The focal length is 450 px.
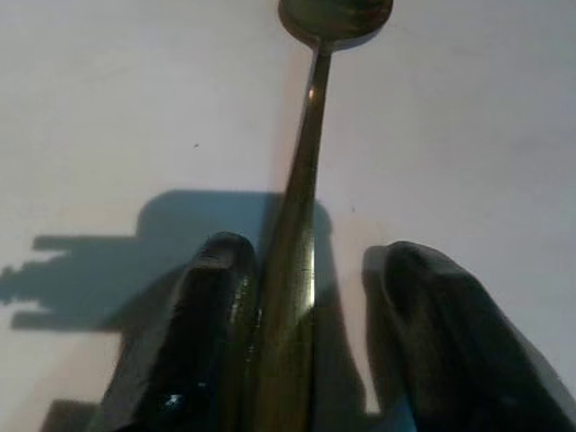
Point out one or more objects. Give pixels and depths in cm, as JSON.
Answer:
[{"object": "spoon", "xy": [306, 176], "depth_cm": 11.7}]

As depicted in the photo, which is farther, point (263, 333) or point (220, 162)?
point (220, 162)

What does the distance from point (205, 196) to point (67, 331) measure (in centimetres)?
4.6

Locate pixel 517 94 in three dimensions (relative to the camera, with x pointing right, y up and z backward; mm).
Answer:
(73, 39, -142)

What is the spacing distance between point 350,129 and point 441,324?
0.073 meters

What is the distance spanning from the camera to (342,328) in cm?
10.3

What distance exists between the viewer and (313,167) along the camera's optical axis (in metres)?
0.120

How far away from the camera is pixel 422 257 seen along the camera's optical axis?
0.090 m

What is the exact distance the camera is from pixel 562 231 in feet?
0.376

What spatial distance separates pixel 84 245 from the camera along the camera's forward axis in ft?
0.364

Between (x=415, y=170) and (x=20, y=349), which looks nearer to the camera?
(x=20, y=349)

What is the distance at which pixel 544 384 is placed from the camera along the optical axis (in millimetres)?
61

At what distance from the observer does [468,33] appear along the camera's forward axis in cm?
15.5

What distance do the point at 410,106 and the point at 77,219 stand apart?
0.101 metres

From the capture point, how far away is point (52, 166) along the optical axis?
12.3 cm

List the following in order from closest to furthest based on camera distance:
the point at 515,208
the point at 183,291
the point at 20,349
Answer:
the point at 183,291
the point at 20,349
the point at 515,208

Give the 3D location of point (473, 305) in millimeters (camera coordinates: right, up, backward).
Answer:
(30, -14, -71)

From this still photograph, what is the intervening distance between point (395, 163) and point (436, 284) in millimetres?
55
